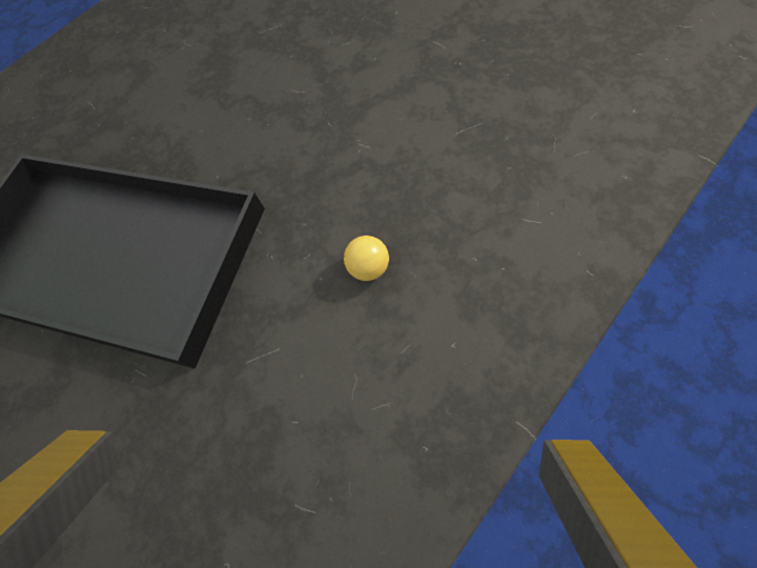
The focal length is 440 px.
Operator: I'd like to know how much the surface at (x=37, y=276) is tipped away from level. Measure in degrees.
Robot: 0°.
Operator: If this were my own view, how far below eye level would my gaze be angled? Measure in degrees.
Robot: 64°.
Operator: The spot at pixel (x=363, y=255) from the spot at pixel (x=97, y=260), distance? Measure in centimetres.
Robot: 30cm.
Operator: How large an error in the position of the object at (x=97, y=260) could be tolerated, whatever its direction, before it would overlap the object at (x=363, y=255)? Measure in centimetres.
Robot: 11cm.
